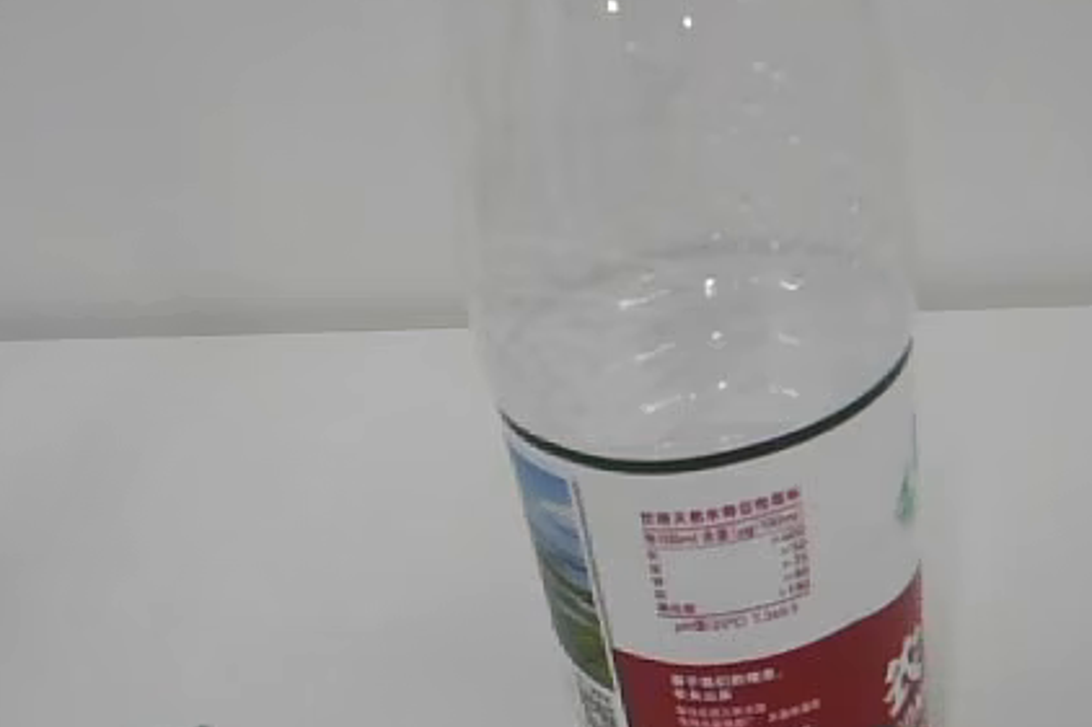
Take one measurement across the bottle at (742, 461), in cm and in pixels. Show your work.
True size ≈ 5.8 cm
Opposite edges: (517, 471), (915, 455)
Size in pixels = √((915 - 517)² + (471 - 455)²) = 398 px
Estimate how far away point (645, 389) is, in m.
0.17
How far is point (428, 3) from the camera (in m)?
0.42
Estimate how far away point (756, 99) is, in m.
0.41
